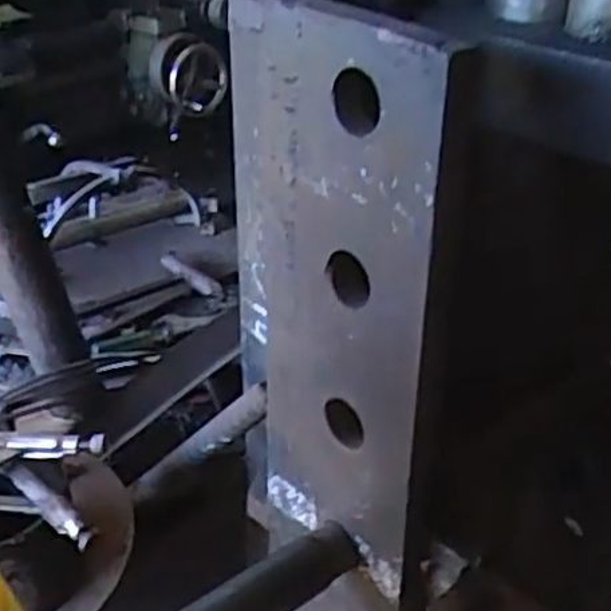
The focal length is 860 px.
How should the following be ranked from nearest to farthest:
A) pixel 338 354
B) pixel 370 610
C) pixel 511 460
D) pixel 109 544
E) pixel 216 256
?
pixel 338 354 → pixel 370 610 → pixel 109 544 → pixel 511 460 → pixel 216 256

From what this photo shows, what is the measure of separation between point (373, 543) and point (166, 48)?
201.0 centimetres

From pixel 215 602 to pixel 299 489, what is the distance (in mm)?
101

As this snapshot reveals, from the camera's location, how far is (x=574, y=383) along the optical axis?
0.639 meters

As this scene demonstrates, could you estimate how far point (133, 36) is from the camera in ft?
7.559

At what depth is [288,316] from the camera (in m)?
0.509

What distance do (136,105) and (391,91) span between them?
83.79 inches

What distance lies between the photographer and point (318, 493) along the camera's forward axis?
1.773 feet

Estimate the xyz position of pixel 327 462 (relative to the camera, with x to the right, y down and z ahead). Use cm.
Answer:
(1.3, 9.4, 51.5)

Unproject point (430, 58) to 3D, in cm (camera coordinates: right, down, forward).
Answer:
(5.2, -10.2, 35.3)

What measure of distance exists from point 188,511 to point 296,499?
0.802 feet

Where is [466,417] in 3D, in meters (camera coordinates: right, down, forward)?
(0.124, 0.086, 0.663)

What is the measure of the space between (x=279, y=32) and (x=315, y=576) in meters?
0.312

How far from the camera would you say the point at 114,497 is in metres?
0.679

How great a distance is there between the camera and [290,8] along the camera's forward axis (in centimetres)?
40.3

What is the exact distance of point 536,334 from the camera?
0.701m

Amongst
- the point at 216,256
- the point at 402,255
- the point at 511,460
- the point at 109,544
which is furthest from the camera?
the point at 216,256

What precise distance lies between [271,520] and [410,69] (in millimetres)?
353

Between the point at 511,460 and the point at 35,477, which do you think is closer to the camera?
the point at 35,477

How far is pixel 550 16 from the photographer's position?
0.451 m

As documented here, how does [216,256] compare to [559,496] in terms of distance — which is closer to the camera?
[559,496]

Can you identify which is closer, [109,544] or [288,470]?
[288,470]

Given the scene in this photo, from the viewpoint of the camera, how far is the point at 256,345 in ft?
2.274
